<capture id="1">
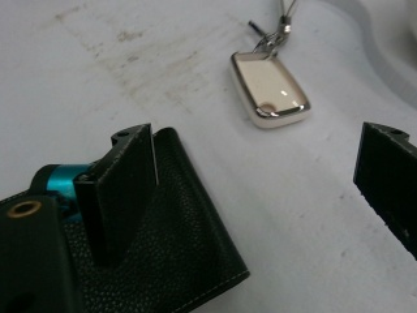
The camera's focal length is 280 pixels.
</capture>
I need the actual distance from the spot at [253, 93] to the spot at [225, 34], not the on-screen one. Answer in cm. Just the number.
8.4

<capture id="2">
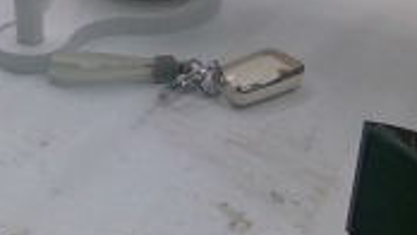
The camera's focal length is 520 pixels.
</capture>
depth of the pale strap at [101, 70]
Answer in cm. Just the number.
35.4

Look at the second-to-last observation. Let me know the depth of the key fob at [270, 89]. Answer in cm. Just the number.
19.4

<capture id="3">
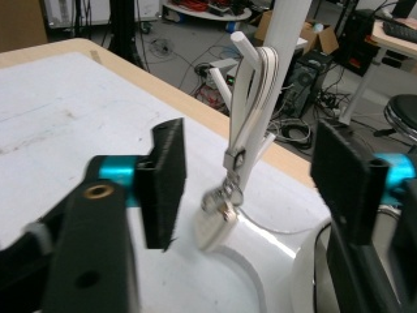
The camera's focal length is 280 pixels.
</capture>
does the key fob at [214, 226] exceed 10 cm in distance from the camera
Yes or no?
yes

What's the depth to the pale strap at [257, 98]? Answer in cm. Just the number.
17.5

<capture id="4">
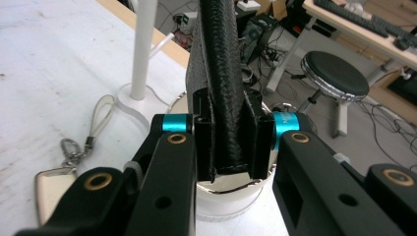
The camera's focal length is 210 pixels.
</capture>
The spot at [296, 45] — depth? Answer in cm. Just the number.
160.1

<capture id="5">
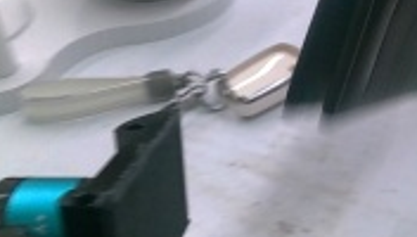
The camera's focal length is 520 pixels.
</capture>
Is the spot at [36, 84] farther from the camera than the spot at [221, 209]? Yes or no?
yes

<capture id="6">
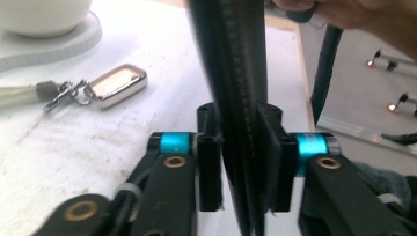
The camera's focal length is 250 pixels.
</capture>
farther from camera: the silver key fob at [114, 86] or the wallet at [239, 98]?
silver key fob

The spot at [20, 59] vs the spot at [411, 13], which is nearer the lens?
spot at [411, 13]

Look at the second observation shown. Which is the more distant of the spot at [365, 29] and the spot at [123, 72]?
spot at [365, 29]

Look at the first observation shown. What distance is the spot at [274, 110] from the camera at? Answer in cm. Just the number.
18.3

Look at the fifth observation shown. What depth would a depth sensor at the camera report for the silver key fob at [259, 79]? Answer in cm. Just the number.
32.2

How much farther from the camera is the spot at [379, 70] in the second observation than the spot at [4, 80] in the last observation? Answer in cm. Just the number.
15.9

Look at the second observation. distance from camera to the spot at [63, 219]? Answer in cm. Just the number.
25.6

